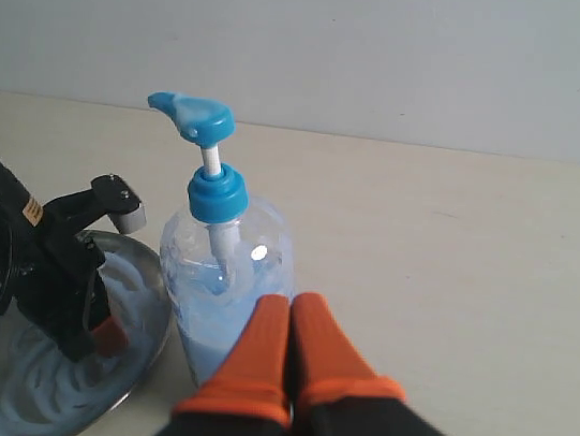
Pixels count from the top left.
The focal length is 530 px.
Prompt: Point (510, 43) or point (10, 143): which one is farther away from the camera?
A: point (10, 143) B: point (510, 43)
Response: A

Prompt: Would you say point (555, 235) sits under 1 meter away from the camera?
A: Yes B: No
Response: A

Prompt: What's the depth of point (181, 19) in this frame?
A: 0.71 meters B: 0.34 meters C: 1.46 meters
Response: A

Prompt: please estimate depth for point (528, 145)
A: 0.30 meters B: 0.14 meters C: 0.65 meters
Response: C

Prompt: Let me check the distance from point (575, 282) to point (555, 235).
A: 0.07 meters B: 0.04 meters C: 0.02 meters
Response: A

